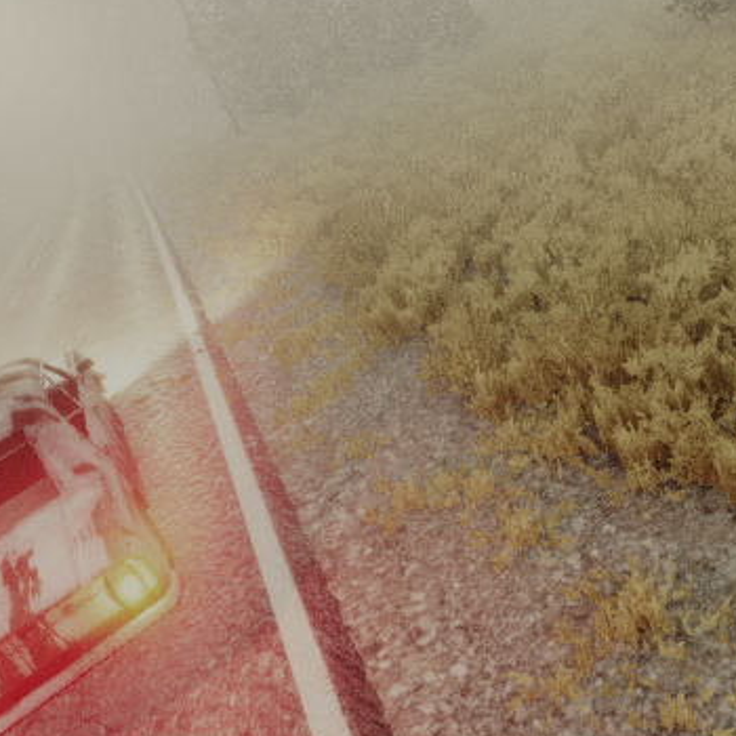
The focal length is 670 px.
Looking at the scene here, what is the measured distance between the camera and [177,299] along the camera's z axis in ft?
35.1

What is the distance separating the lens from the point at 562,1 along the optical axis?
835 inches

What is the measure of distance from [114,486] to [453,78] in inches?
570

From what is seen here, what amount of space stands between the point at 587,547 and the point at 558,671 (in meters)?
0.79

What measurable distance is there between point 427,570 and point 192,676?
4.66ft

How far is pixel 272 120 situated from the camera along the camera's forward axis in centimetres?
2680

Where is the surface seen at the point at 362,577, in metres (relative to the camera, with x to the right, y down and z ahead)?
(-0.02, 1.25, 4.12)

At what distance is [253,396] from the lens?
684 cm

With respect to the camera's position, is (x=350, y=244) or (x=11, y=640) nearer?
(x=11, y=640)

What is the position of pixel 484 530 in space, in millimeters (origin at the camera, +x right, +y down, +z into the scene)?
(702, 963, 4032)

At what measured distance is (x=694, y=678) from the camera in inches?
108

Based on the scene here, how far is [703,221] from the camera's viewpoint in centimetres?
529

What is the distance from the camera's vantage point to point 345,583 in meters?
4.12

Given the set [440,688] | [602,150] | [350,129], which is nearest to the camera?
[440,688]

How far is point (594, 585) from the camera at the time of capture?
3.40 meters

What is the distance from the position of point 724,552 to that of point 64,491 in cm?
361

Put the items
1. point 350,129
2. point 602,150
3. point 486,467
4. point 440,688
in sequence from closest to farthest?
point 440,688 → point 486,467 → point 602,150 → point 350,129

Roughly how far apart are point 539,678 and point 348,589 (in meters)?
1.34

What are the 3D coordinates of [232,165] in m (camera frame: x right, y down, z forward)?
(-4.06, -6.16, 20.21)

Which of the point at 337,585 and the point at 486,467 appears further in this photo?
the point at 486,467

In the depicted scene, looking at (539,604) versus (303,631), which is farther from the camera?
(303,631)

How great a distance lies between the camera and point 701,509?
3.48 meters
